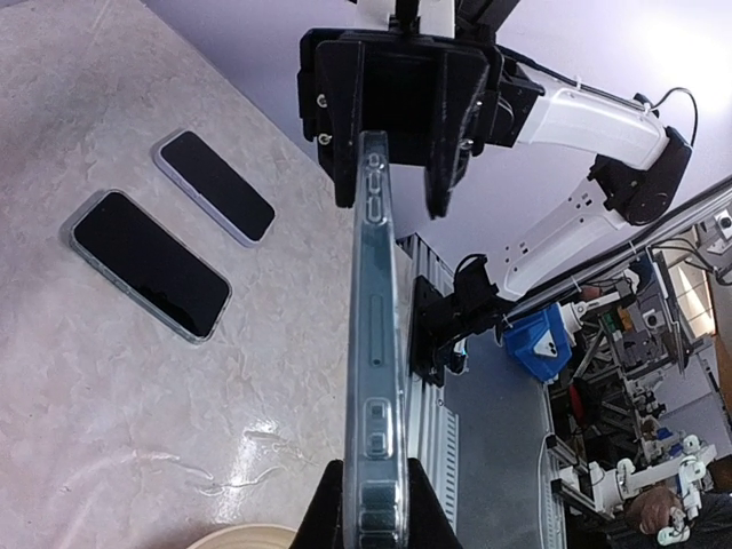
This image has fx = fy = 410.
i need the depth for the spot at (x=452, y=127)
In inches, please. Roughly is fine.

6 in.

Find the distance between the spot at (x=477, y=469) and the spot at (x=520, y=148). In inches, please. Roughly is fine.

21 in.

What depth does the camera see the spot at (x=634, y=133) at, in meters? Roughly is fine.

0.32 m.

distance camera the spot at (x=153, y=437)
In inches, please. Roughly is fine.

10 in.

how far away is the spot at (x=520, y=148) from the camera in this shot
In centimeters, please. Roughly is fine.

64 cm.

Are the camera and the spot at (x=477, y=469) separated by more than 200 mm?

Yes.

